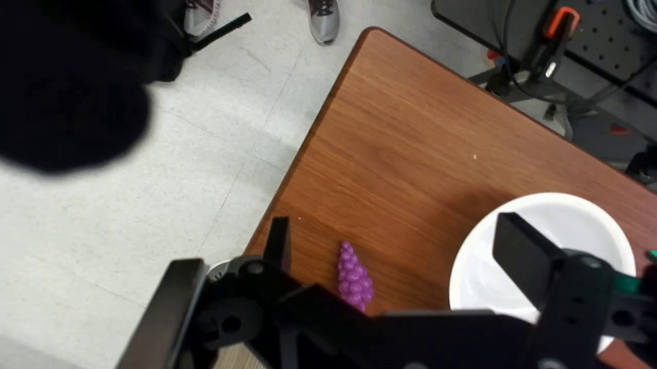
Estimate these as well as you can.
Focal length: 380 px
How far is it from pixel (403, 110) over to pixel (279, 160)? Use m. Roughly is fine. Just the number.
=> 0.79
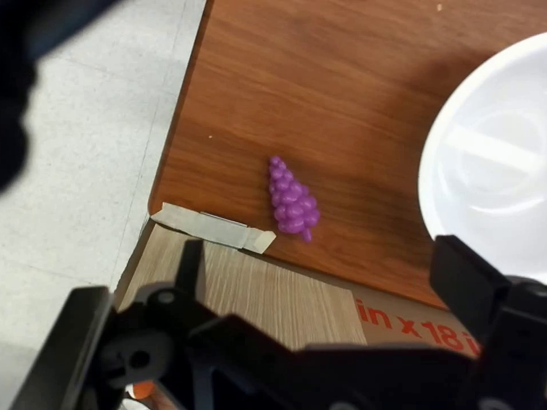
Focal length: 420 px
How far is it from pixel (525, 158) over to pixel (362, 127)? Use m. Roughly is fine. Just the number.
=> 0.16
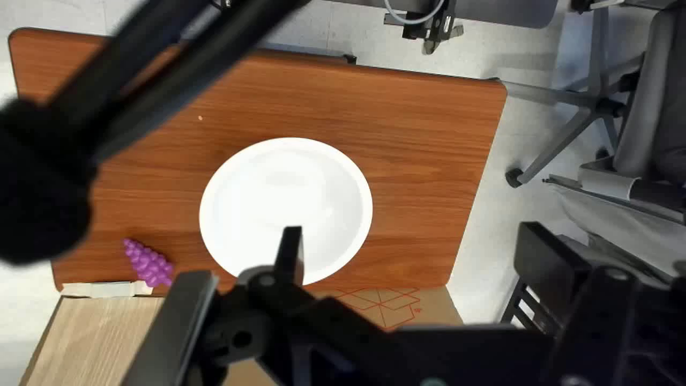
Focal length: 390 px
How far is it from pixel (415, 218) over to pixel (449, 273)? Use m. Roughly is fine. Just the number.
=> 0.13
